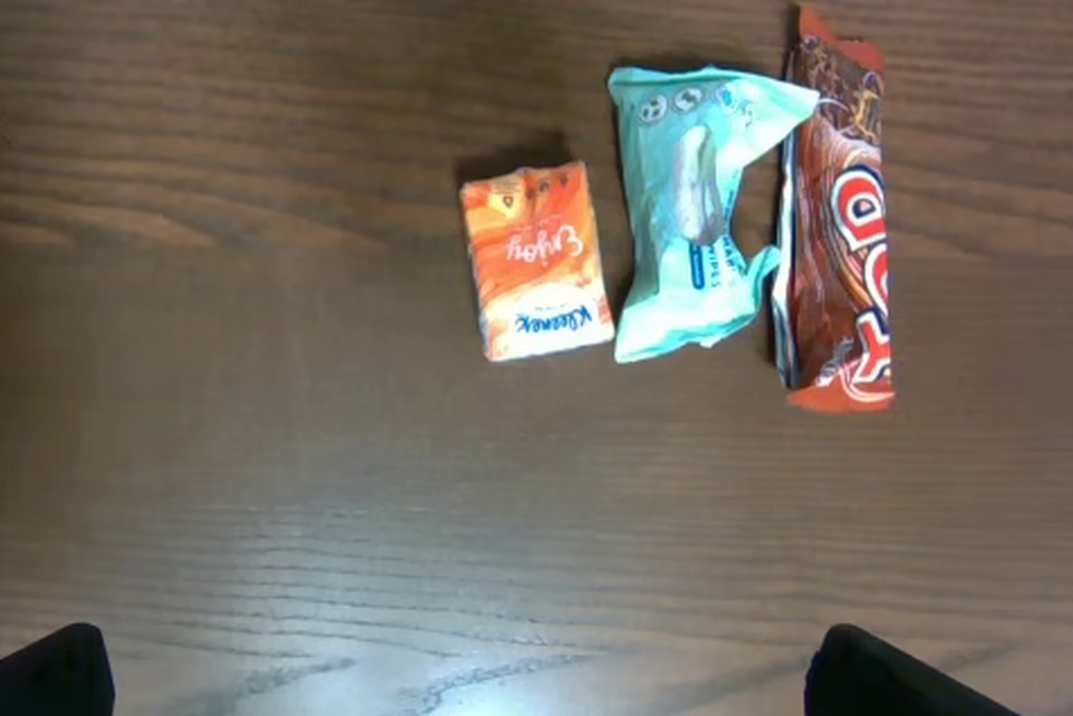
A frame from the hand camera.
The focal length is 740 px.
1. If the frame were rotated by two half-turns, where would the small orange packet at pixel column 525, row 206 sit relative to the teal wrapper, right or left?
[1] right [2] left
2
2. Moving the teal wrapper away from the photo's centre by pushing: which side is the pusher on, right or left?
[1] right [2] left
2
